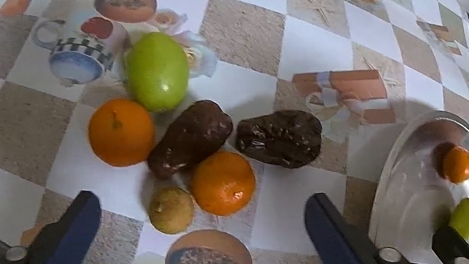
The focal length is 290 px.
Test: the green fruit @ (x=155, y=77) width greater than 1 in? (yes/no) yes
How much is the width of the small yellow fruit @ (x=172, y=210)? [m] 0.025 m
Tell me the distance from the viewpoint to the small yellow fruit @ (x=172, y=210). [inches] 5.8 in
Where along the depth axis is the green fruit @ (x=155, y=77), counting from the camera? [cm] 16.4 cm
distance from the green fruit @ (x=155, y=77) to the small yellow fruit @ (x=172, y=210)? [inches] 2.9 in
